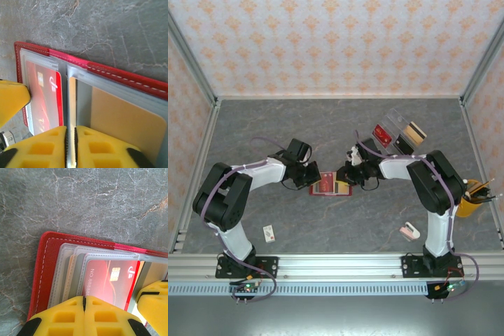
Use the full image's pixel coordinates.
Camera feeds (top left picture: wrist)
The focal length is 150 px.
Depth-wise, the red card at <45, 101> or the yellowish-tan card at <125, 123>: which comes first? yellowish-tan card
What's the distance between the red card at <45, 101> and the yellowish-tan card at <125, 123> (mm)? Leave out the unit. 66
